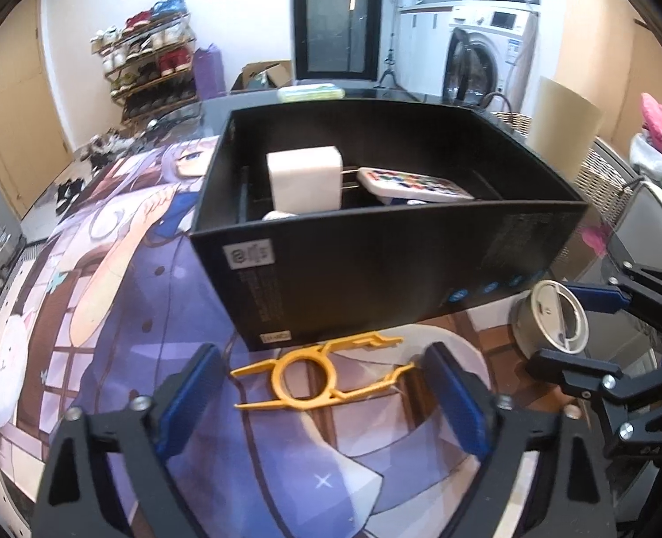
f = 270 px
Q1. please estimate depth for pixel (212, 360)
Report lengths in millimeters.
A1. ~97mm

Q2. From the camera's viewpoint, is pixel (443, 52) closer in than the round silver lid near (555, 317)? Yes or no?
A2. no

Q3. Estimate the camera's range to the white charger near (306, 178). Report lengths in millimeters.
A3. ~151mm

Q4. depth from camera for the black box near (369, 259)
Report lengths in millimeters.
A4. ~85mm

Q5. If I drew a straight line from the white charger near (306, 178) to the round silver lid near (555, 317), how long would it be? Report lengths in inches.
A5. ~6.6in

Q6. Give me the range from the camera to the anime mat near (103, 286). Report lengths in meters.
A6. ~0.140m

